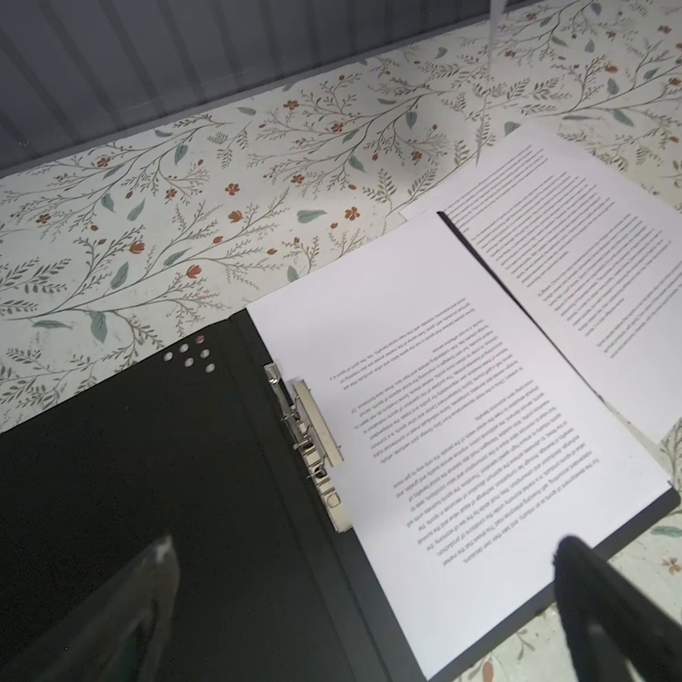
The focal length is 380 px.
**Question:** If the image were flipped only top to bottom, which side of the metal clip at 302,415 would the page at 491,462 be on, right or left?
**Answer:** right

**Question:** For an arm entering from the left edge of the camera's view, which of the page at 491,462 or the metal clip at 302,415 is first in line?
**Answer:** the metal clip

